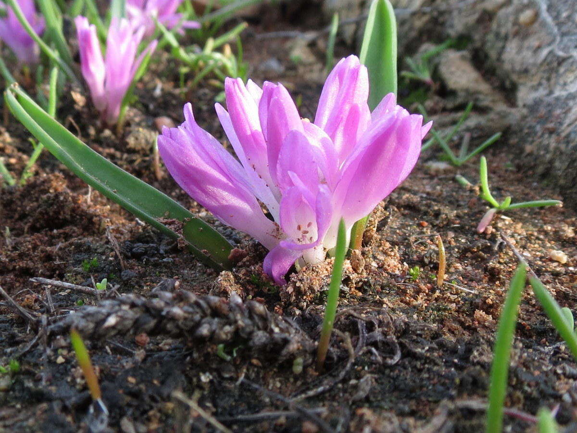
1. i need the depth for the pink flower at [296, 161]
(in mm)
Roughly 127 millimetres.
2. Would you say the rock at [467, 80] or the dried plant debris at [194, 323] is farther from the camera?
The rock.
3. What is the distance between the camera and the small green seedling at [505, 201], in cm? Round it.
Roughly 16 centimetres.
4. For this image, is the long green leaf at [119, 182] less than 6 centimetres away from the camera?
No.
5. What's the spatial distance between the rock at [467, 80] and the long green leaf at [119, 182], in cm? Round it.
Roughly 11 centimetres.
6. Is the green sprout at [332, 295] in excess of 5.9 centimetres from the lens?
Yes.
